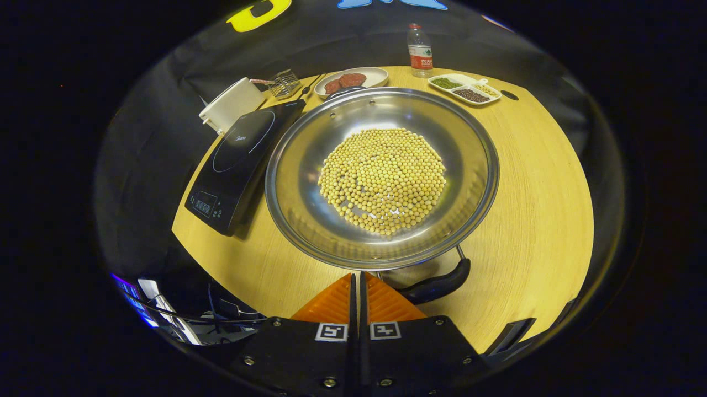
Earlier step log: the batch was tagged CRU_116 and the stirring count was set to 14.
Which sits further from the lens, the black induction cooktop at (237,160) or the wide steel pot at (309,182)?
the black induction cooktop
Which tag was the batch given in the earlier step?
CRU_116
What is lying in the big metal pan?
A pile of small, round, yellowish beans is in the pan.
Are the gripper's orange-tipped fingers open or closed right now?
Closed, or nearly so
What's the length of the vector from the wide steel pot at (309,182) to the spot at (300,265), in millimetres?
130mm
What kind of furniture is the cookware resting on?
Table
I want to know how far the spot at (241,95) is from the camera. Measure in millimetres.
389mm
